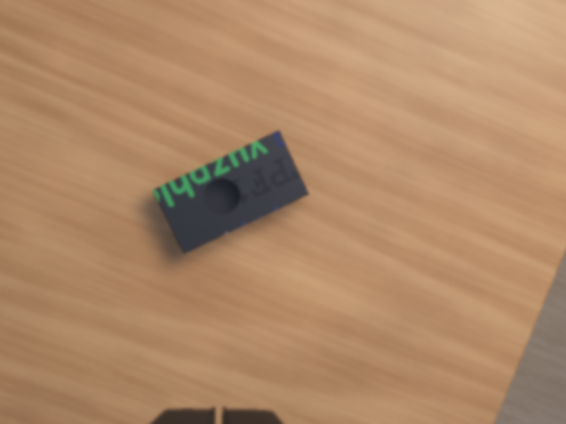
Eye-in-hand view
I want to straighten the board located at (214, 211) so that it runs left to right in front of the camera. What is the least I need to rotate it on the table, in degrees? 25
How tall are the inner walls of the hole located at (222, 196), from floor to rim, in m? 0.007
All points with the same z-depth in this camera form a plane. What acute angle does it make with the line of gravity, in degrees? 84
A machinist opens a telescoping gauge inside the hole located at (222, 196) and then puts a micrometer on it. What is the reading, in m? 0.017
